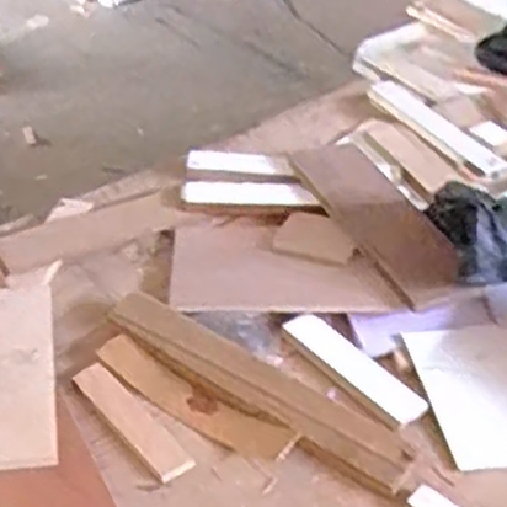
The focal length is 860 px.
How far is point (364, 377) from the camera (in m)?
0.964
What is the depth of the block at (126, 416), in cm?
93.0
